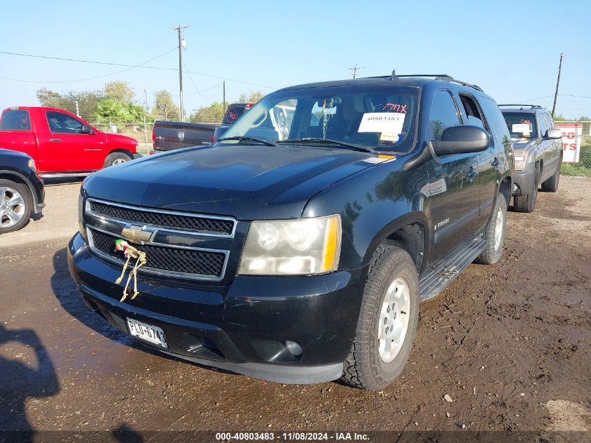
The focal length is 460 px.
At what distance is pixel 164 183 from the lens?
97.8 inches

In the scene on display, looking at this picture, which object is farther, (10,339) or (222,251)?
(10,339)

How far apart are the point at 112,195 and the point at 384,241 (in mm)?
1595

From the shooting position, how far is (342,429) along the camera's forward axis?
2430 millimetres

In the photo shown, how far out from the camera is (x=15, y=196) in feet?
22.2

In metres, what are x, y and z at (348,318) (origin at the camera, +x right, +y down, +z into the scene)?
(0.26, 0.48, 2.25)

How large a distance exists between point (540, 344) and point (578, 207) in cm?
706

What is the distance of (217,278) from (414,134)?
70.6 inches

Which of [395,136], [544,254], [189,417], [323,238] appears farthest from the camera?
[544,254]

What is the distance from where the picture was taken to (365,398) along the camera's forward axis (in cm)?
270

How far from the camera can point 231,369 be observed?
2.38 m

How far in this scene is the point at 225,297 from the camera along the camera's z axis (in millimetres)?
2164

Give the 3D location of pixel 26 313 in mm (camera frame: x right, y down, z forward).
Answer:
(-2286, 787, 3902)

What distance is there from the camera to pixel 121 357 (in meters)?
3.20

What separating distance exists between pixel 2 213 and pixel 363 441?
6.47 metres

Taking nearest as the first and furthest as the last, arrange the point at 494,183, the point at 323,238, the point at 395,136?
the point at 323,238
the point at 395,136
the point at 494,183

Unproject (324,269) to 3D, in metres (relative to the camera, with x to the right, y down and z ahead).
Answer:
(0.14, 0.23, 2.18)

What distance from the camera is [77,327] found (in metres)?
3.67

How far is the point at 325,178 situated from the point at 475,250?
2611 millimetres

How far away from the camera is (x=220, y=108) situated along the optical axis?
56.7 metres

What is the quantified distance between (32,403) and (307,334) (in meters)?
1.74

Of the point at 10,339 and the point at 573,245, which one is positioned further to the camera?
the point at 573,245
